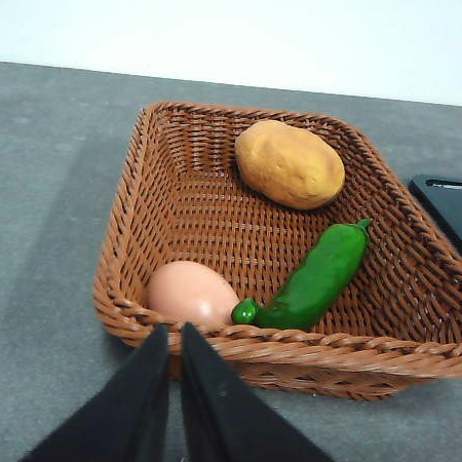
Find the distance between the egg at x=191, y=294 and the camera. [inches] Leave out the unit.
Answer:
9.5
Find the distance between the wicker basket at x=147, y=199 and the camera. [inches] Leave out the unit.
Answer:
12.4
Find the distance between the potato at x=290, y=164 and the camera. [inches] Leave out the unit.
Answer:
14.1
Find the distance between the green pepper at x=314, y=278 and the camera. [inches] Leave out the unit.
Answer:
10.9
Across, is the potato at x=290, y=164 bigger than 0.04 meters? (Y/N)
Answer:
Y
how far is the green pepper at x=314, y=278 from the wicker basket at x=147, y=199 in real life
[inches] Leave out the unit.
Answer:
4.7
